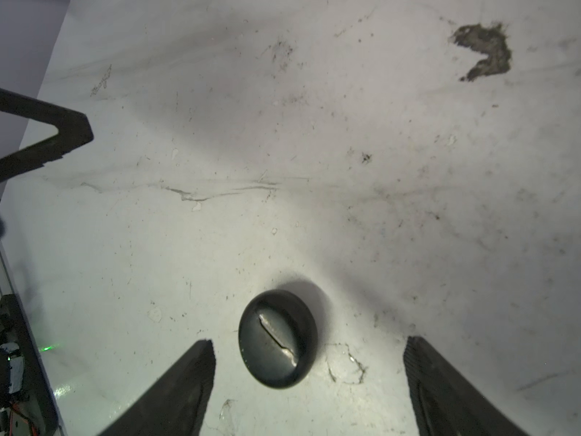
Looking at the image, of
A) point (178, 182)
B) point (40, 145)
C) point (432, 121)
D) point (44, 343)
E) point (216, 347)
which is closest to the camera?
point (432, 121)

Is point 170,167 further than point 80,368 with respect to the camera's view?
No

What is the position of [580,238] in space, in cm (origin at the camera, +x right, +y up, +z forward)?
(11.8, -0.8, 9.2)

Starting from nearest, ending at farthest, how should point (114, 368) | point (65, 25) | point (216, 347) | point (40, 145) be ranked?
point (40, 145), point (216, 347), point (114, 368), point (65, 25)

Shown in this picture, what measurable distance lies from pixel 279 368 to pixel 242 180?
0.12m

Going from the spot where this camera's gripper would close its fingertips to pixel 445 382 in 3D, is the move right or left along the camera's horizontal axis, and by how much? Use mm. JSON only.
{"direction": "right", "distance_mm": 38}

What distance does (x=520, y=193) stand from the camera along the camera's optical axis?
0.10 metres

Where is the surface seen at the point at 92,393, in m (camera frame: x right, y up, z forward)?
(-0.188, -0.157, 0.252)

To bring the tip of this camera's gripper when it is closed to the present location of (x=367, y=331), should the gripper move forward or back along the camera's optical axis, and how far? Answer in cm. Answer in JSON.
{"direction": "forward", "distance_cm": 3.5}

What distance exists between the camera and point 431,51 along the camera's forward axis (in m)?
0.12

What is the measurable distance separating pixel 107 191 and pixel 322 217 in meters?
0.25

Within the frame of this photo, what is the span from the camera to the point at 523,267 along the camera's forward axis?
100 mm

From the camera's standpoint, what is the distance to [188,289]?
0.20 meters

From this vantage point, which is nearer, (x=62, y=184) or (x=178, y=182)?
(x=178, y=182)

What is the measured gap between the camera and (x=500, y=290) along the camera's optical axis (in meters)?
0.10

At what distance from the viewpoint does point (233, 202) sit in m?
0.18

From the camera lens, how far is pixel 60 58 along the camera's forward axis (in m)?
0.36

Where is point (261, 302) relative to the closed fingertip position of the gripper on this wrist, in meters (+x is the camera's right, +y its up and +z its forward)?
(-0.021, 0.003, 0.046)

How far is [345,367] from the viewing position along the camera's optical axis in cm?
13.6

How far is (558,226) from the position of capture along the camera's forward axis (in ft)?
0.31

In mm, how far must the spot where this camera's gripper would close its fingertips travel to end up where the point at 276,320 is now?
42

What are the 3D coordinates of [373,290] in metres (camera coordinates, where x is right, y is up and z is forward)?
(0.045, -0.036, 0.131)

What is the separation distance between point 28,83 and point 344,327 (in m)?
0.57

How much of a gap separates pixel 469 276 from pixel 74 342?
0.37 meters

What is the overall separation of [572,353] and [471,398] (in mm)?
73

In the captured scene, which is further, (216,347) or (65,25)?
(65,25)

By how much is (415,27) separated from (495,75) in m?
0.05
